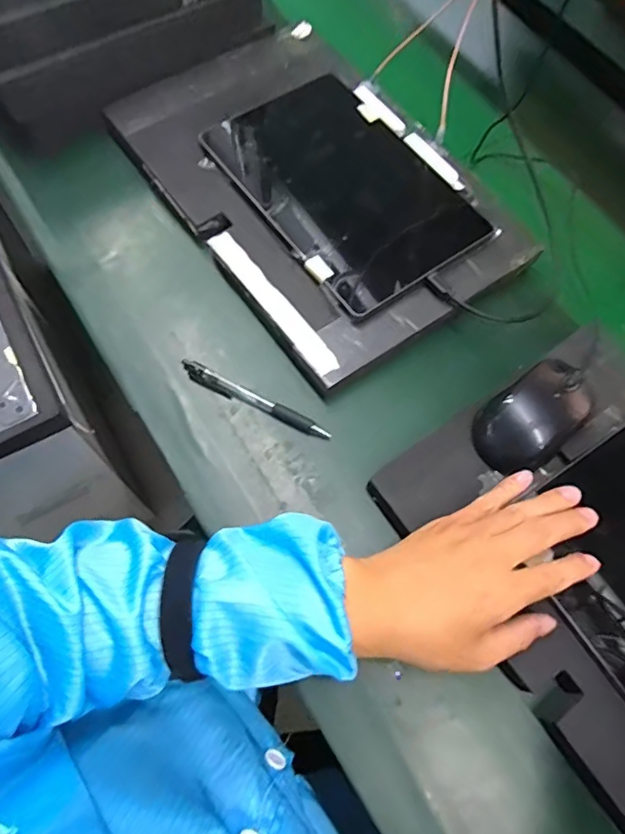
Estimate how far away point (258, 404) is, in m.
0.44
